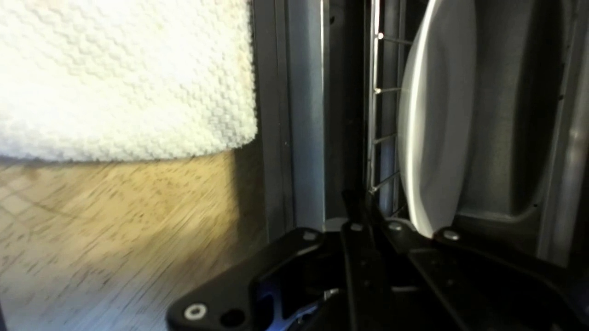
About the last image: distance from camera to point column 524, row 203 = 35 centimetres
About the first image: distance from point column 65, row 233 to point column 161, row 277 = 5 centimetres
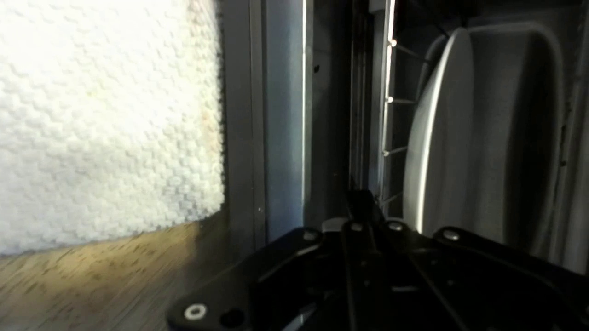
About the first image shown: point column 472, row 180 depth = 37 centimetres
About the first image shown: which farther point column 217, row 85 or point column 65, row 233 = point column 217, row 85
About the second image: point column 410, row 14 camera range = 27 centimetres
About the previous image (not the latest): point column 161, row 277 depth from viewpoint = 18 centimetres
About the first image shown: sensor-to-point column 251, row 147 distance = 22 centimetres
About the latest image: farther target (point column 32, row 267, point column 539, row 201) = point column 539, row 201
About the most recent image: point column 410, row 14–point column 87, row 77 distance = 24 centimetres
